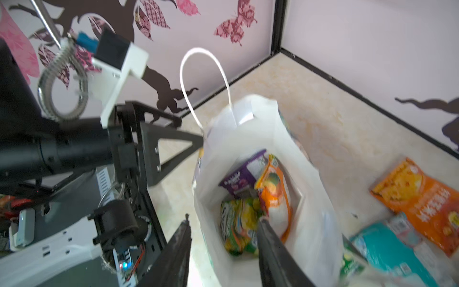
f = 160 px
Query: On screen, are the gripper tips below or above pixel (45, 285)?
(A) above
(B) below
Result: (A)
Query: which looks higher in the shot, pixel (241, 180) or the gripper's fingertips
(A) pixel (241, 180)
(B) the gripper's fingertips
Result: (A)
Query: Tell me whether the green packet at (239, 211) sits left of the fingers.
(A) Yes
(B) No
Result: (B)
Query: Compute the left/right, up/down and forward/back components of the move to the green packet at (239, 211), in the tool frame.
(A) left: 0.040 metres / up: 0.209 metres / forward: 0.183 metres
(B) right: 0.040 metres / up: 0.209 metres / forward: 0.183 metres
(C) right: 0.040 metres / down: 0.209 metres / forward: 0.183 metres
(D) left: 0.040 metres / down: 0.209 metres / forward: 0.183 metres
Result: (C)
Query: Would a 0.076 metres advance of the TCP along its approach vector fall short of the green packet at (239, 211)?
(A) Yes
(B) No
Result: (A)
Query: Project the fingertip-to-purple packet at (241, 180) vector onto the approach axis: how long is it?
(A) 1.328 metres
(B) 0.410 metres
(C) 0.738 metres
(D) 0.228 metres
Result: (D)
